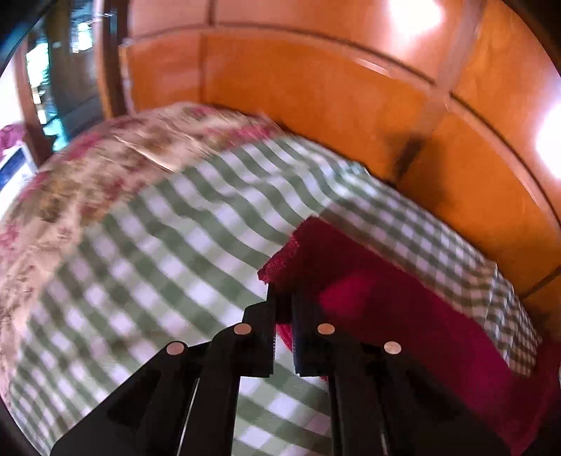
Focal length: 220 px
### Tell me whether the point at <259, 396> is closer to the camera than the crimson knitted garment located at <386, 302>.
Yes

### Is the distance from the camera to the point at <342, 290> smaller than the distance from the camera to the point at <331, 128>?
Yes

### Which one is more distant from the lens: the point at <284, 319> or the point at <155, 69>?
The point at <155, 69>

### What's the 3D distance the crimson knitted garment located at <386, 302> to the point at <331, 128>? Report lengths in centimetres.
Approx. 22.2cm

